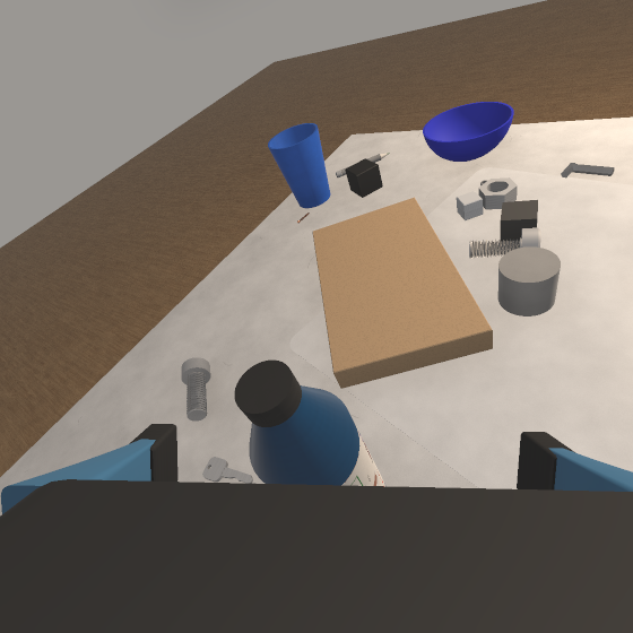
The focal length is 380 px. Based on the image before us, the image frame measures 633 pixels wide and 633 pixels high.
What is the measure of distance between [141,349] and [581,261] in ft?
1.730

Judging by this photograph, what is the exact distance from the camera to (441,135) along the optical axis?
0.619 meters

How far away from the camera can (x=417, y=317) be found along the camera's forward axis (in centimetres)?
36.5

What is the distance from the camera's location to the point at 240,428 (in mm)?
376

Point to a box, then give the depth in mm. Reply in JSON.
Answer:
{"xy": [393, 296], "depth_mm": 394}

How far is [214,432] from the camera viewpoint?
0.383 m

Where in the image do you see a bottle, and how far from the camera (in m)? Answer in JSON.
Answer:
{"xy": [301, 432], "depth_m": 0.188}

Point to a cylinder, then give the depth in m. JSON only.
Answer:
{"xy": [528, 280], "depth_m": 0.333}

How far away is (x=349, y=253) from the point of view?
468 mm

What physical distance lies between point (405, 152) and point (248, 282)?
367 mm

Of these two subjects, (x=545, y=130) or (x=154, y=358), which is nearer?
(x=154, y=358)

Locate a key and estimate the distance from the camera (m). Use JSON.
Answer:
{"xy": [224, 471], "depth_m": 0.346}

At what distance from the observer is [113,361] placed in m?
1.840

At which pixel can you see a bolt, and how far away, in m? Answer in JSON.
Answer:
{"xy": [196, 387], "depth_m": 0.401}

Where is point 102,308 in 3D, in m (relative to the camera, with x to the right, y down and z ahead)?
(-1.246, -0.049, 2.227)

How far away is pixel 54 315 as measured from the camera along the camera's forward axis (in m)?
2.345

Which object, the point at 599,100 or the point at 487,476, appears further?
the point at 599,100

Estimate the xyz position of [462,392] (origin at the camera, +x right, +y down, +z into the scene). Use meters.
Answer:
(0.126, 0.065, 0.329)

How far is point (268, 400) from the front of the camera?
0.175m

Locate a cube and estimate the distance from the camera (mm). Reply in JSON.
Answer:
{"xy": [518, 218], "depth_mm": 405}

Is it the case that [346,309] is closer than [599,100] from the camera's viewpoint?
Yes

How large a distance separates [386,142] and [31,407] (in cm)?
197.0

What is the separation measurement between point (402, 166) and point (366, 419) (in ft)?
1.508
